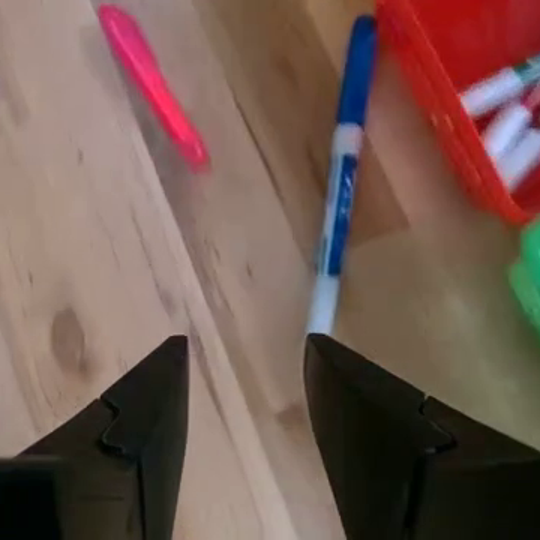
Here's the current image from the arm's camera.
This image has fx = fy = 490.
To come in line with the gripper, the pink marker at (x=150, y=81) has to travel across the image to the right.
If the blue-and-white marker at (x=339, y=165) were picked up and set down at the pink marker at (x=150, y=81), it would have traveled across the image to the left.
